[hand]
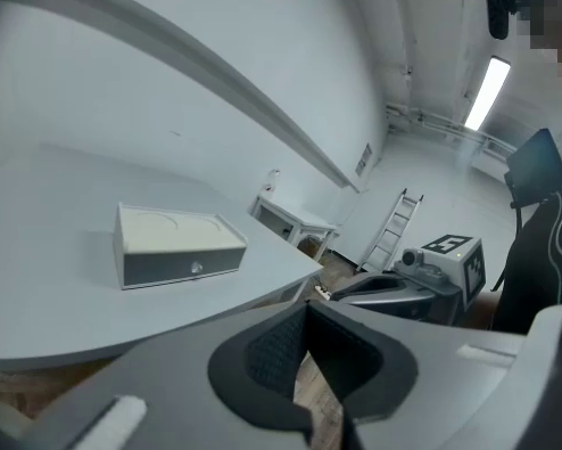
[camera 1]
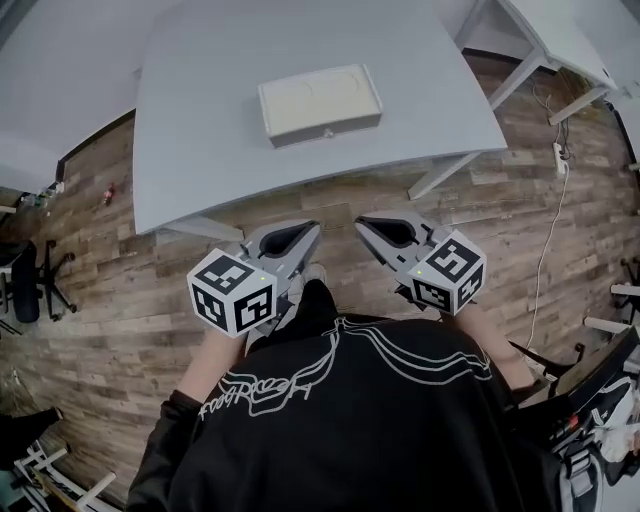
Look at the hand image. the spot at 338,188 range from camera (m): 2.8
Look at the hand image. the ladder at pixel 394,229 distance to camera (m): 2.8
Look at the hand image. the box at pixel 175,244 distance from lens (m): 0.3
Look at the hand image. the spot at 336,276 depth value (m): 2.5
